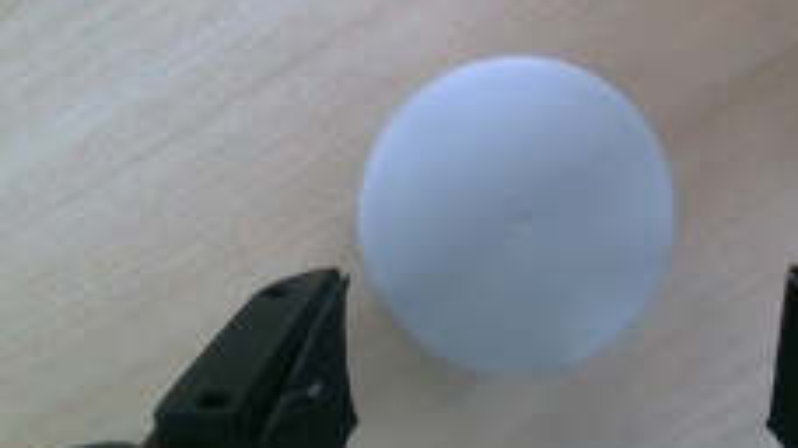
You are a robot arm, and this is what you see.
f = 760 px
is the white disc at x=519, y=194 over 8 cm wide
No.

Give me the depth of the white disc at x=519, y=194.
9.3 cm.

